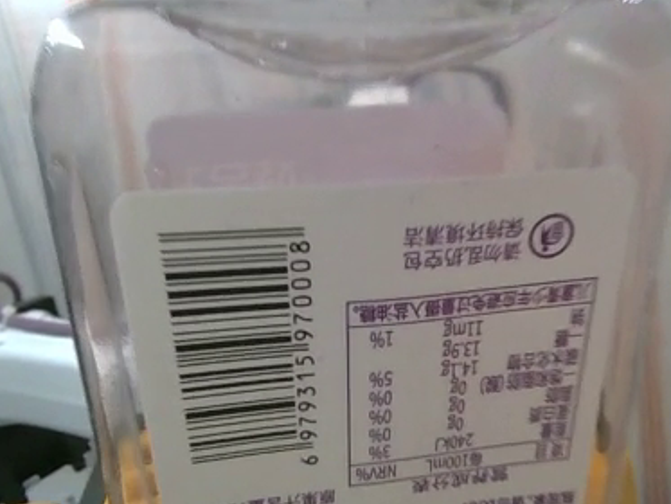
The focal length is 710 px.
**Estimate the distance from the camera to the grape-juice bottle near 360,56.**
It's 7.0 cm away.

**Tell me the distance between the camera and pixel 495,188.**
I'd estimate 7.4 cm.

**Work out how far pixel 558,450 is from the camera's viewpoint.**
I'd estimate 8.9 cm.

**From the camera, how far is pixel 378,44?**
Estimated at 7.0 cm.

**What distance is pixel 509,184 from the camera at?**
Close to 7.4 cm.

